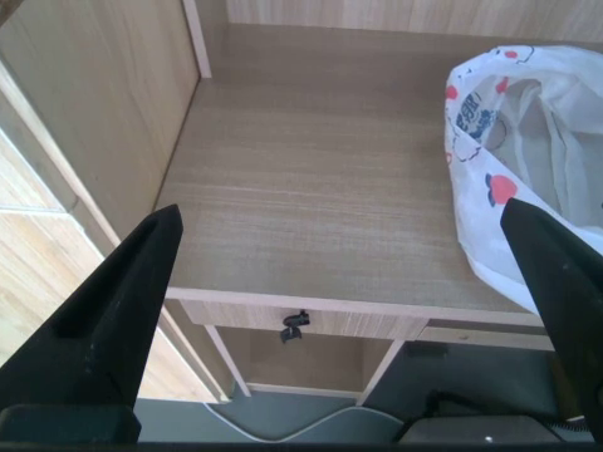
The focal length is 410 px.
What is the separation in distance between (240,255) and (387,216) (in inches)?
6.55

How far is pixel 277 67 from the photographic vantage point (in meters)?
0.607

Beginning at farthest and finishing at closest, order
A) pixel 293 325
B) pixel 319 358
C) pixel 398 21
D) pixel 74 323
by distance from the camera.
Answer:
1. pixel 319 358
2. pixel 398 21
3. pixel 293 325
4. pixel 74 323

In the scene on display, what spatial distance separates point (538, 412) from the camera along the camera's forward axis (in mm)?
1024

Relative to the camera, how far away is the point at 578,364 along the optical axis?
92 mm

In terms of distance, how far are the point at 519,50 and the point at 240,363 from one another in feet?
2.294

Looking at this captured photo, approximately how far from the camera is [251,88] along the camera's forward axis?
577 mm

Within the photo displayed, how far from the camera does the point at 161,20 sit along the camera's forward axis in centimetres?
44.7

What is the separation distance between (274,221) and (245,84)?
0.239 metres

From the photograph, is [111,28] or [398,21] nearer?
[111,28]

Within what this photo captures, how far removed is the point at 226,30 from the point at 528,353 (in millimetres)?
1070

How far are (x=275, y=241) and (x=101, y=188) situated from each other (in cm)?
17.4

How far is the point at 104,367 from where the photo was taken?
3.20 inches

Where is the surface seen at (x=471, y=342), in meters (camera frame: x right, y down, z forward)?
(0.220, 0.150, 0.525)

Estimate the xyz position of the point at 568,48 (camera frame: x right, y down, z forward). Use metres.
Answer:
(0.304, -0.202, 0.468)

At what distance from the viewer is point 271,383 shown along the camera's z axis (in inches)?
36.36

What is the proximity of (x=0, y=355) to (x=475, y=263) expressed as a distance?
30.08 inches

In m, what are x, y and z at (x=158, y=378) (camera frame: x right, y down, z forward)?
(-0.268, 0.289, 0.771)

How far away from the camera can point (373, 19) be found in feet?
2.118

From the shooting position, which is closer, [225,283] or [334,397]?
[225,283]

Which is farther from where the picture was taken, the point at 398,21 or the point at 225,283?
the point at 398,21

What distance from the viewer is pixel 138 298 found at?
0.321 ft

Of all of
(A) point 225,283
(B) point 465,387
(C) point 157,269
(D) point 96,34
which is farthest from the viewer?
(B) point 465,387
